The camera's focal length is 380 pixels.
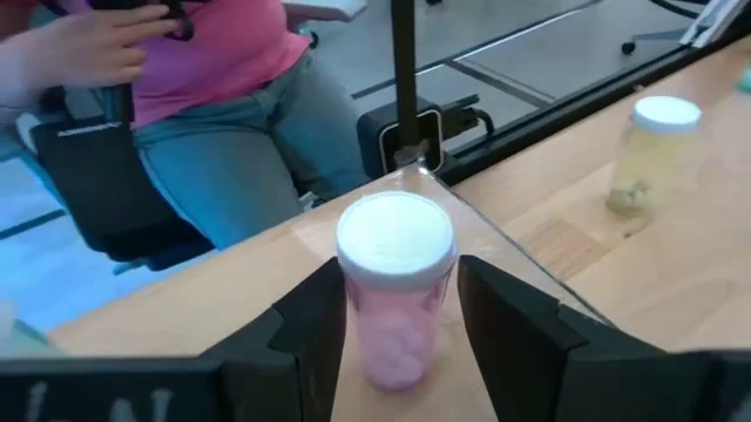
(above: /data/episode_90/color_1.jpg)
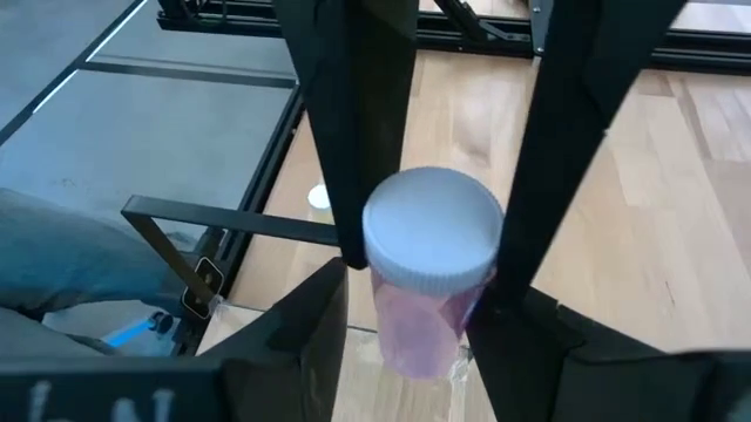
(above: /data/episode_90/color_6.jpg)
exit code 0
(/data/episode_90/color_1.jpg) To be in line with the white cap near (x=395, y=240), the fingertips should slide 0.2 inches left.
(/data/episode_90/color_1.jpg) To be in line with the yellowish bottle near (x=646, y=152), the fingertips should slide 5.0 inches right.
